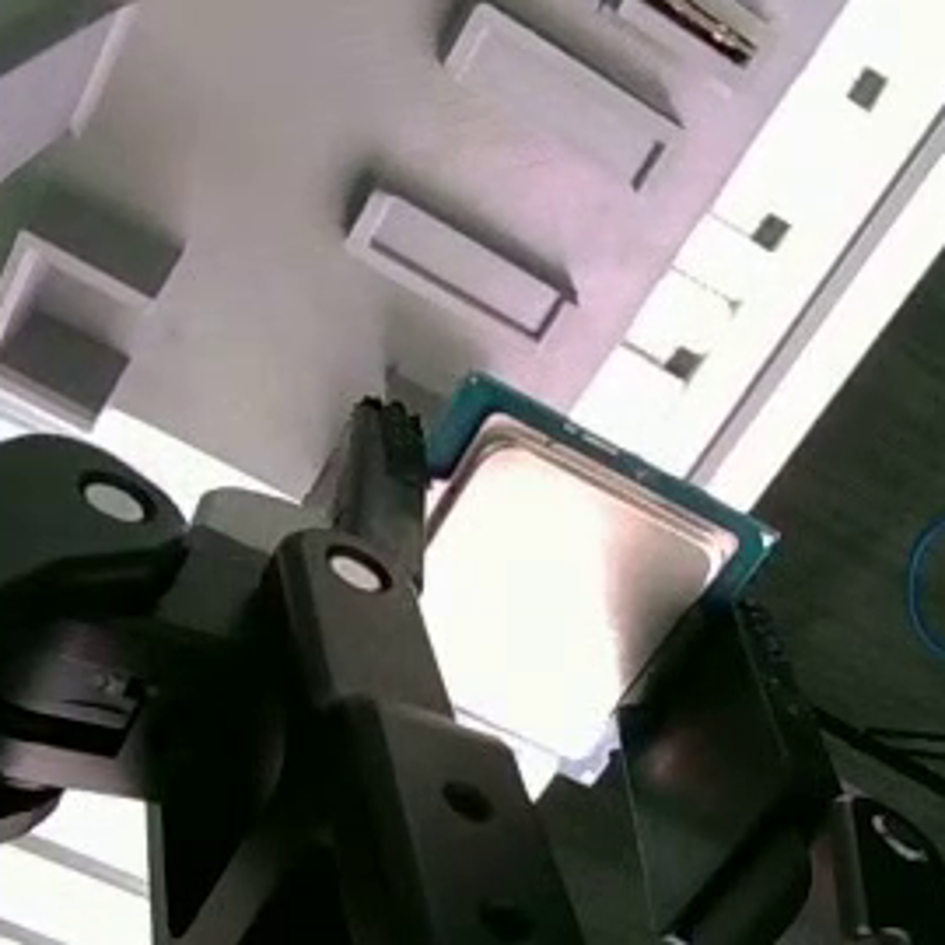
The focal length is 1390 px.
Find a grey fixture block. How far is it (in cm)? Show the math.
Location: (495, 57)
Opposite edges: (459, 33), (660, 160)
Apparent size = √((660 − 459)² + (160 − 33)²) = 238 px
Real size ≈ 5.5 cm
Depth = focal length × real size ÷ apparent size = 1390 × 5.5 ÷ 238 = 32.1 cm
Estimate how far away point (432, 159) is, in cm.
33.5
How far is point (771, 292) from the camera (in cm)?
36.1
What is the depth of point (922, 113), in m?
0.337
